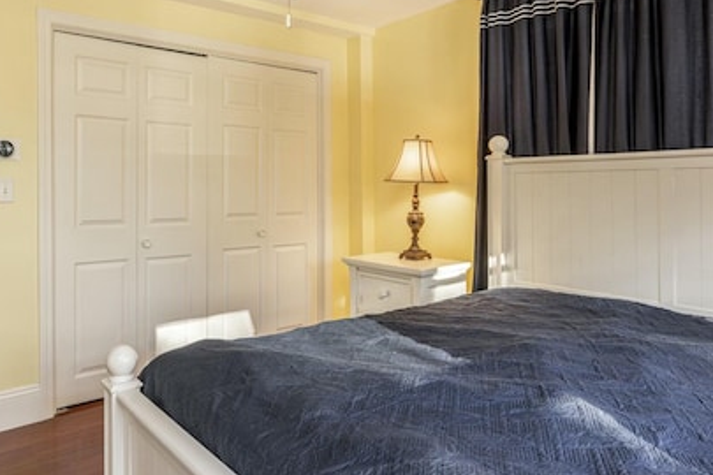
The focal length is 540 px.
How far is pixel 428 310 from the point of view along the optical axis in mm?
2098

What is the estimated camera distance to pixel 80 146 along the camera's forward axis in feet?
8.64

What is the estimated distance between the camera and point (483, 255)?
3.08 meters

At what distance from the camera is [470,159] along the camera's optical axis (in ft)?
10.7

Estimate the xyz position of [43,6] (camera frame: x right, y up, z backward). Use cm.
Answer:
(-155, 115, -244)

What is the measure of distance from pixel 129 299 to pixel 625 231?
2439mm

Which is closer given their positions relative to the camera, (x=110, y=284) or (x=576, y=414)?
(x=576, y=414)

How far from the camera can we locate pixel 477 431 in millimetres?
1069

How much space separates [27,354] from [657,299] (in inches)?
112

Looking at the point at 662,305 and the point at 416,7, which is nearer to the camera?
the point at 662,305

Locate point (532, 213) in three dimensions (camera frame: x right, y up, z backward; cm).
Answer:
(84, 12, -283)

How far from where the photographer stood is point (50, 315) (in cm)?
257

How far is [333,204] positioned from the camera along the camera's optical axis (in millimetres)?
3842

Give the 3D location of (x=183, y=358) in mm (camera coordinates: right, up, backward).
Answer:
(-489, -338, -1495)

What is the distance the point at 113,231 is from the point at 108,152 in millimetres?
429

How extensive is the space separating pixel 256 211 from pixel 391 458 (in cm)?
262

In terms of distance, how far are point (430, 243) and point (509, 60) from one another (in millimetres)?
1168

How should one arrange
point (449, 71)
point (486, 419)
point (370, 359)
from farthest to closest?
point (449, 71) > point (370, 359) > point (486, 419)

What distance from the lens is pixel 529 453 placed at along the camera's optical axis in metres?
1.00

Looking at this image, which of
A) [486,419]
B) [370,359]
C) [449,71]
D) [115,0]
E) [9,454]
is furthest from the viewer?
[449,71]

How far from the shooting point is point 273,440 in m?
1.11

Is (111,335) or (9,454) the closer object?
(9,454)

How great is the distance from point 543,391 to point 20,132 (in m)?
2.47
